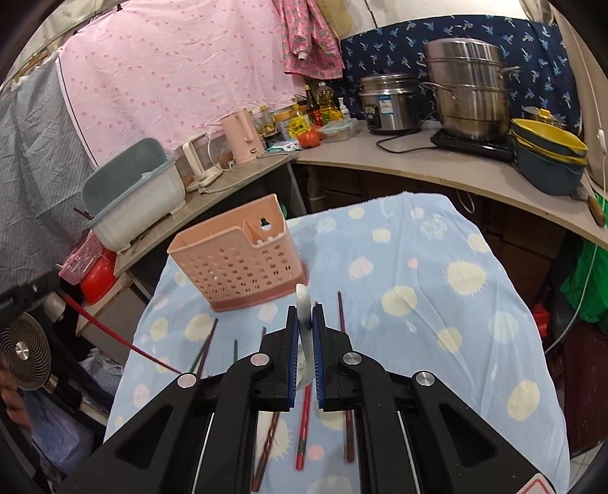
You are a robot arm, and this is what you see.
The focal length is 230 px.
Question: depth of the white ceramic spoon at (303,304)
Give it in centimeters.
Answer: 11.0 cm

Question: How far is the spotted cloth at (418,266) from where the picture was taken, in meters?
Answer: 0.336 m

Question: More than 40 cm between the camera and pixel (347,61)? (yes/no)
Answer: Yes

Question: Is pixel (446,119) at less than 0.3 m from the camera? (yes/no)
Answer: No

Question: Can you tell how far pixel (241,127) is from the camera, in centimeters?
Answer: 89.2 cm

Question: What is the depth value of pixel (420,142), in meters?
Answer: 0.708 m

